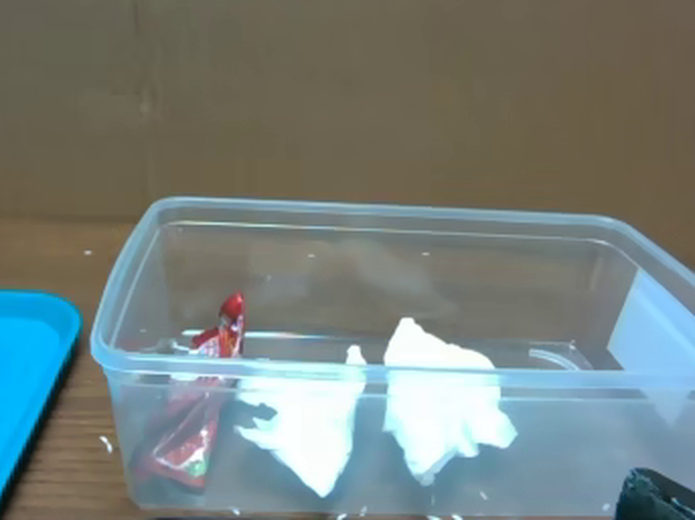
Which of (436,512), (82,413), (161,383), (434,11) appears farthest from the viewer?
(434,11)

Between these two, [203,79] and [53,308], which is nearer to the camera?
[53,308]

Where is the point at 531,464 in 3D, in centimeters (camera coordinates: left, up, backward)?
(-8.6, -9.6, -31.6)

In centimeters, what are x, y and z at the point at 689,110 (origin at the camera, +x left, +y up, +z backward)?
(-29.5, 13.0, -59.1)

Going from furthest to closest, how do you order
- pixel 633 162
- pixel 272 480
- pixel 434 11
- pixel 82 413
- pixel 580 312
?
pixel 633 162 > pixel 434 11 > pixel 580 312 > pixel 82 413 > pixel 272 480

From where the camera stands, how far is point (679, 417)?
11.90 inches

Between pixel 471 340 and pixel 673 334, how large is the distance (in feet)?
0.446

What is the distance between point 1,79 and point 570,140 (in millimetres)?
512

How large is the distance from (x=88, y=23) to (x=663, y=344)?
0.500 meters

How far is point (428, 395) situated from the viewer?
283 mm

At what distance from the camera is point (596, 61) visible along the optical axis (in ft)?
1.873

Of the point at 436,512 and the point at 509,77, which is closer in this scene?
the point at 436,512

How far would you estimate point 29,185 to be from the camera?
2.007 ft

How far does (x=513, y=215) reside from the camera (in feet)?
1.476

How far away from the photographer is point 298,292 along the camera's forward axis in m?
0.456

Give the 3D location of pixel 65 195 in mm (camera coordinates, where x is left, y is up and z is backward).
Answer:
(273, 63, -617)

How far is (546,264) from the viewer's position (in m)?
0.461

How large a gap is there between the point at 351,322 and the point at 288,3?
27.3 cm

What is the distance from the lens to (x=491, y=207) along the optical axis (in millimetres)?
630

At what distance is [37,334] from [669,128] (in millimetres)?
547

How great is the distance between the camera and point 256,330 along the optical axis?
46.4 cm

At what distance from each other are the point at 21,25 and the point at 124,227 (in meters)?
0.197

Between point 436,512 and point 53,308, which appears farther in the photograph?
point 53,308
